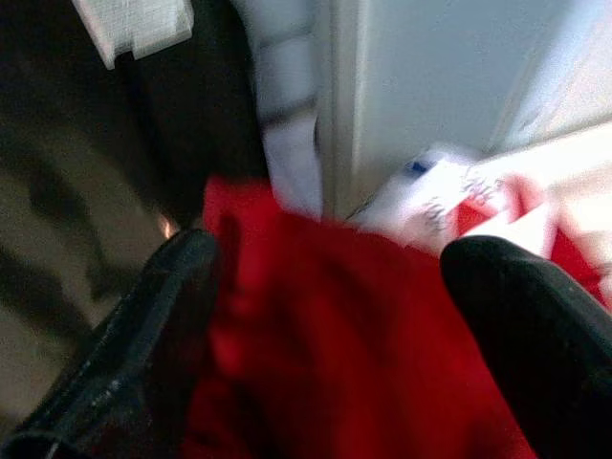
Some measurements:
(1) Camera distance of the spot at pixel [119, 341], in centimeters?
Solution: 6.0 cm
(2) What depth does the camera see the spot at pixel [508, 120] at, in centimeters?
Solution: 16.7 cm
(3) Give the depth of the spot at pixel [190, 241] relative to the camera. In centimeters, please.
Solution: 8.9 cm
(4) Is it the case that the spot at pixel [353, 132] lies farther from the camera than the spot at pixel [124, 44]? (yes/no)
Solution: Yes
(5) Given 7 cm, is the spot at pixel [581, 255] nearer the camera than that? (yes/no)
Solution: No
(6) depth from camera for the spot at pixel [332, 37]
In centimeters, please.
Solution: 26.6 cm
